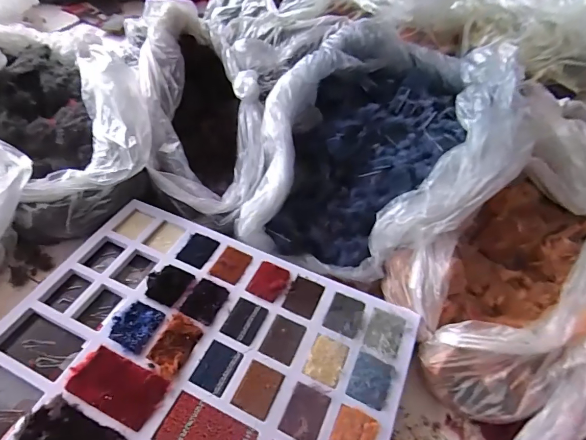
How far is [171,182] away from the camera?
1.900 feet

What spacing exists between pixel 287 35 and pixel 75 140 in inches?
16.58

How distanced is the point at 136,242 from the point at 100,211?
0.284 ft

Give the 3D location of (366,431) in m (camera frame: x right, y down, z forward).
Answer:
(0.072, 0.212, 0.395)

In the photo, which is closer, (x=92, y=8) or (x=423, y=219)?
(x=423, y=219)

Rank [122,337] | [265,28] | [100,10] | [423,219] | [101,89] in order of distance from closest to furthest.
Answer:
[122,337], [423,219], [101,89], [265,28], [100,10]

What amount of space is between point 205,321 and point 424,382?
0.883 feet

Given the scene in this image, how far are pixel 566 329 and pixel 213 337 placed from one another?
37.9cm

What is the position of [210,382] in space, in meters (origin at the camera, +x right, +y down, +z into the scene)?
(-0.087, 0.171, 0.404)

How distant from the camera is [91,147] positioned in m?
0.575

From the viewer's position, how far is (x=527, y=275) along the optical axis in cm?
54.8

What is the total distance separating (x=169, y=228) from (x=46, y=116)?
284mm

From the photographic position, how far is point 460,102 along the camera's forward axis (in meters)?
0.604

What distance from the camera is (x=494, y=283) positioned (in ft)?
1.759

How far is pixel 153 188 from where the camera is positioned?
60.7 centimetres

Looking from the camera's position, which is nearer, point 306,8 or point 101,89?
point 101,89

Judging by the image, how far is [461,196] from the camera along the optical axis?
20.86 inches

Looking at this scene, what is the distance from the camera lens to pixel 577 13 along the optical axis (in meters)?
0.747

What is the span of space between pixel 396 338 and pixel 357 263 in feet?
0.408

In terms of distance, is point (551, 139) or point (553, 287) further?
point (551, 139)

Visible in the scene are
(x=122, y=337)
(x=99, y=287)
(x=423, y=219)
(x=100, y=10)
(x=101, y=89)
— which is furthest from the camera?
(x=100, y=10)

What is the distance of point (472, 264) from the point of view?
1.803 feet

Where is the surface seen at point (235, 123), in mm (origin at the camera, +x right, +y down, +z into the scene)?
(-104, -167, 703)
